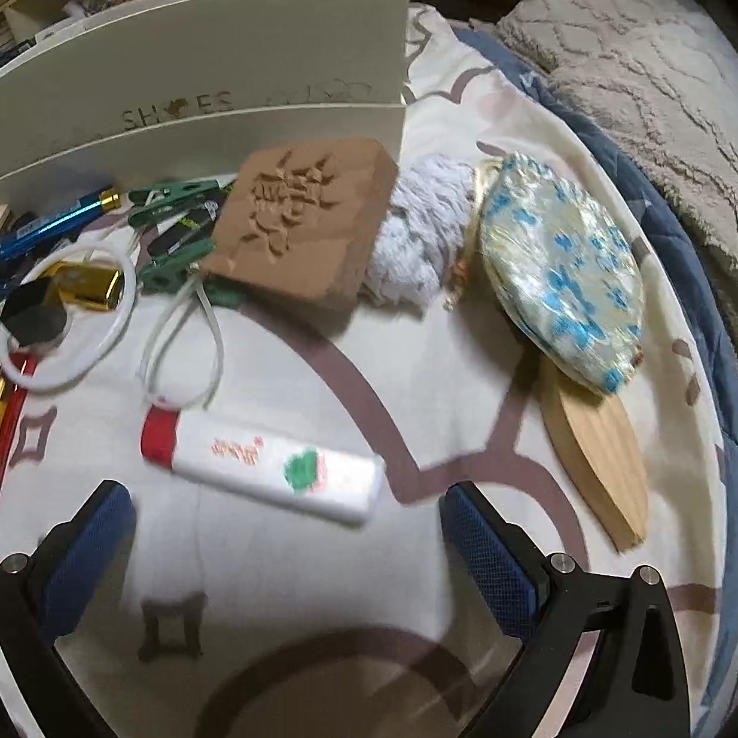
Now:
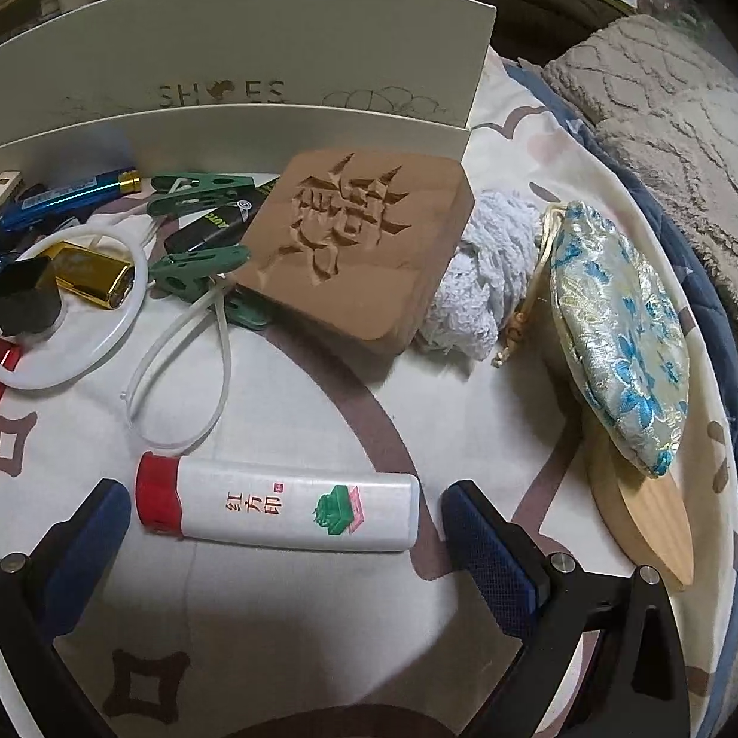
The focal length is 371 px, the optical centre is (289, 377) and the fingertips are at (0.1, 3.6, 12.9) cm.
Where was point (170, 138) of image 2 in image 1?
[138, 156]
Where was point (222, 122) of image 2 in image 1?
[181, 135]
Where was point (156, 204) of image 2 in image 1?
[136, 217]
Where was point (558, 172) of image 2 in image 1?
[506, 127]
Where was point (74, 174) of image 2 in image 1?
[58, 200]
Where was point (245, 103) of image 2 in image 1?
[199, 116]
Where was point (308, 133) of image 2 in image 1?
[257, 134]
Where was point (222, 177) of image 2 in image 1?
[189, 184]
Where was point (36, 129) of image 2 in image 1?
[18, 164]
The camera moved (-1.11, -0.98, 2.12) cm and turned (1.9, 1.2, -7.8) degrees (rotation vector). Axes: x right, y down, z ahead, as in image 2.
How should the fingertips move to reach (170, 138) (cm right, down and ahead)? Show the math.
In image 1: (138, 156)
Lens distortion: too large to triangulate
Depth ≈ 15.4 cm
Right of the camera ≈ -6.1 cm
Down from the camera ≈ -12.3 cm
Offset = (right, down, depth) - fingertips = (-6.1, -12.3, 15.4) - (0.1, 3.6, 12.9) = (-6.2, -15.9, 2.5) cm
Would the fingertips close on that exact spot? no
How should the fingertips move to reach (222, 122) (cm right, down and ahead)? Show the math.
In image 1: (181, 135)
Lens distortion: too large to triangulate
Depth ≈ 14.6 cm
Right of the camera ≈ -3.3 cm
Down from the camera ≈ -12.4 cm
Offset = (right, down, depth) - fingertips = (-3.3, -12.4, 14.6) - (0.1, 3.6, 12.9) = (-3.4, -16.0, 1.7) cm
Would the fingertips close on that exact spot? no
